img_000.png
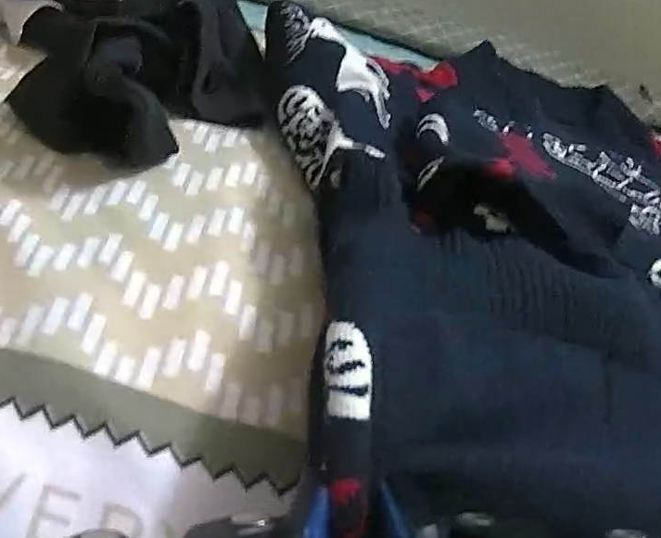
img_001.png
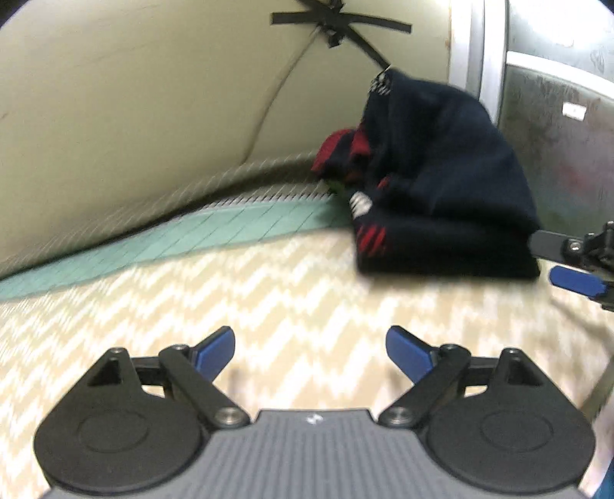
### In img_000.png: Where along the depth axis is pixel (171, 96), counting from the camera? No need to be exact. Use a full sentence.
As far as I can tell, pixel (171, 96) is 301 mm from the camera.

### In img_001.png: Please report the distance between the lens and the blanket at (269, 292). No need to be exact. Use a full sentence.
The blanket at (269, 292) is at a depth of 227 mm.

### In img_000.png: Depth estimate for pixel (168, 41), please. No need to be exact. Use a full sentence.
The depth of pixel (168, 41) is 295 mm.

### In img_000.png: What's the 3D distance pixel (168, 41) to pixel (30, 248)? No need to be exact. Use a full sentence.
Taking depth into account, pixel (168, 41) and pixel (30, 248) are 122 mm apart.

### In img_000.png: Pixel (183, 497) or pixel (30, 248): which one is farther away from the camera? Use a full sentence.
Between pixel (30, 248) and pixel (183, 497), the one that lies farther from the camera is pixel (30, 248).

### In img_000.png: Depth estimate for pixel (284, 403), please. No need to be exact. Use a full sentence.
The depth of pixel (284, 403) is 212 mm.

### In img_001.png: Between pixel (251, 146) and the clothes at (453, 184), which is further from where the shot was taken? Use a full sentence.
Comparing pixel (251, 146) and the clothes at (453, 184), the more distant object is pixel (251, 146).

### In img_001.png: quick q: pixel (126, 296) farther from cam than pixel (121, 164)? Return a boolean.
false

